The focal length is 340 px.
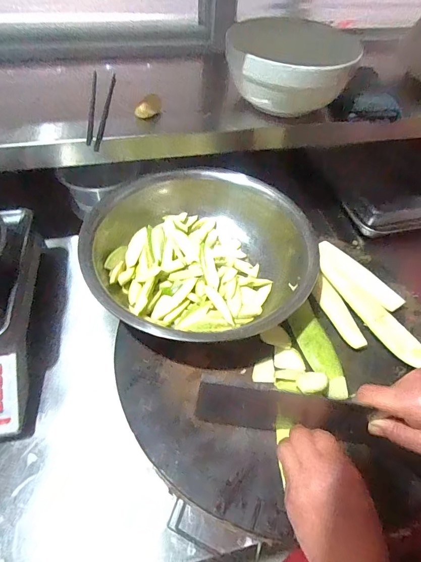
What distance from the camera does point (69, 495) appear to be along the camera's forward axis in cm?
41.9

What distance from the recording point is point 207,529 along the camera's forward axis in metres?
0.402

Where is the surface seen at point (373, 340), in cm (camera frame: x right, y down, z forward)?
(23.4, 8.6, 48.5)

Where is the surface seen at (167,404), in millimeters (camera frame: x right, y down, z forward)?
(-54, 153, 422)

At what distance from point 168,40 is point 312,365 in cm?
71.0

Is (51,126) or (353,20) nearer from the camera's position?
(51,126)

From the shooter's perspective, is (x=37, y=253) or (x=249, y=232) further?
(x=249, y=232)

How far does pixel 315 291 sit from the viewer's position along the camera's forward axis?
20.88 inches

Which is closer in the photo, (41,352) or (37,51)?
(41,352)

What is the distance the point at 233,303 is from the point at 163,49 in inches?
23.34

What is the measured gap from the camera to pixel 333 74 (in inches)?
18.87

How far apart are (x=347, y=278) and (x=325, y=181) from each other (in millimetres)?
381

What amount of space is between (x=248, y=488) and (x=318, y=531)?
104 mm

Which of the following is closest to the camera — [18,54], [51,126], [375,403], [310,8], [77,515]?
[375,403]

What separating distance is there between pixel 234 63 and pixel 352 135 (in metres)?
0.243

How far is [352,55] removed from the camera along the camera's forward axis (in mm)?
787

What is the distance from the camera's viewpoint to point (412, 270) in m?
0.794

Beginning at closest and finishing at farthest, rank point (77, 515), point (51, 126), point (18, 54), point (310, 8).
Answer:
point (77, 515) < point (51, 126) < point (18, 54) < point (310, 8)

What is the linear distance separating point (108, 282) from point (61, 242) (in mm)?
258

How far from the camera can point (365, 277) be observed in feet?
1.816

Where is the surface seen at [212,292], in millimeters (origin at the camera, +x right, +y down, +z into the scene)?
(3, 16, 484)

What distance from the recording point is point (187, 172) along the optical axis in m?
0.578

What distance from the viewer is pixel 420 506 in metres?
0.364
